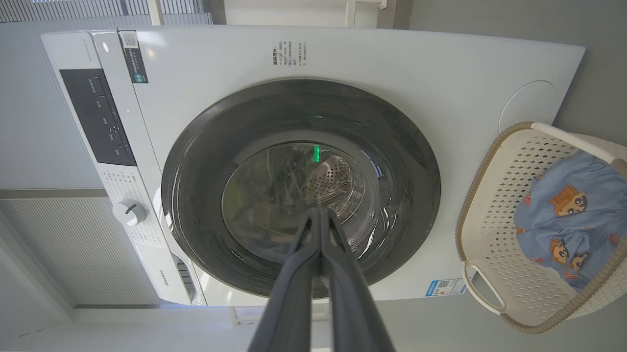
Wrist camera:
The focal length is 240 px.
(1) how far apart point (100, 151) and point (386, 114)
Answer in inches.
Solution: about 17.1 inches
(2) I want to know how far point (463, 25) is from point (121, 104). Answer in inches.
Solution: about 31.9 inches
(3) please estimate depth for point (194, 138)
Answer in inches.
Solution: about 12.5 inches
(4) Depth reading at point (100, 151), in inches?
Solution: about 14.5 inches
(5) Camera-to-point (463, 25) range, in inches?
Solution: about 25.1 inches
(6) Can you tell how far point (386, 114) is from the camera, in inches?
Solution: about 12.3 inches
